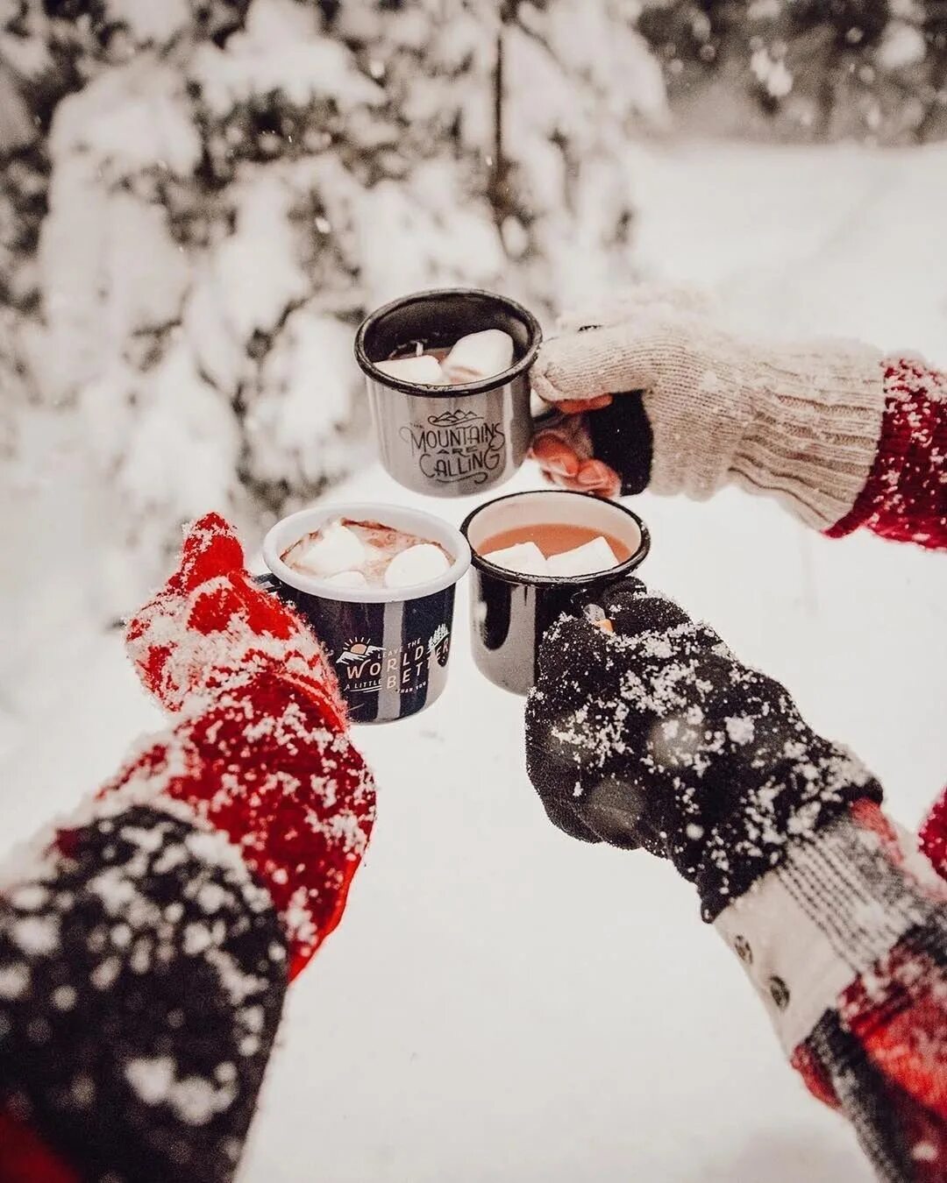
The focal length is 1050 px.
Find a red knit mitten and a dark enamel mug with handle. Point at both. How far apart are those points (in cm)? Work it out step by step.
Red knit mitten: pixel (254, 733), depth ≈ 36.2 cm
Dark enamel mug with handle: pixel (457, 413), depth ≈ 48.3 cm
Difference across the image ≈ 14.8 cm
Depth difference = 48.3 - 36.2 = 12.1 cm
Total distance = √(difference across the image² + depth difference²) = √(14.8² + 12.1²) = 19.1 cm
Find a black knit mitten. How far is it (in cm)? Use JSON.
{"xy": [679, 746], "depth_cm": 38.2}
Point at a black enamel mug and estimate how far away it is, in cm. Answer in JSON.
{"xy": [374, 619], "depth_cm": 46.8}
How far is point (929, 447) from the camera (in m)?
0.508
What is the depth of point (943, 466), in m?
0.506
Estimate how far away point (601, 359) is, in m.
0.518
